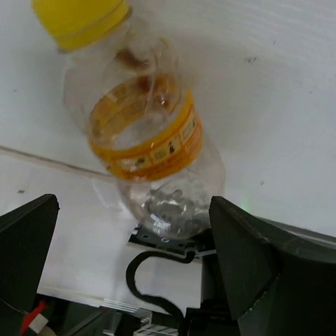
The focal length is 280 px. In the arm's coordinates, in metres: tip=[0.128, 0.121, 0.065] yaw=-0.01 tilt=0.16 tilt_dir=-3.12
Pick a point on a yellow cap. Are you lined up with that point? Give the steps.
Yellow cap: pixel (80, 21)
Where the gripper would land: (147, 131)
Gap right in the picture ≈ -0.020 m
Gap up in the picture ≈ 0.084 m
Picture right, in the arm's axes = (cos(yaw), sin(yaw)) = (cos(-0.01), sin(-0.01)) = (1.000, -0.010)
Picture up, in the arm's axes = (-sin(yaw), cos(yaw)) = (0.010, 1.000)
Move = gap right × picture right + gap up × picture up = -0.020 × (1.000, -0.010) + 0.084 × (0.010, 1.000) = (-0.019, 0.084) m
New position = tip + move = (0.128, 0.121) + (-0.019, 0.084) = (0.109, 0.205) m
Distance to move = √((-0.019)² + 0.084²) = 0.086 m
Lined up (within 0.02 m)? 0.086 ≥ 0.02, so no
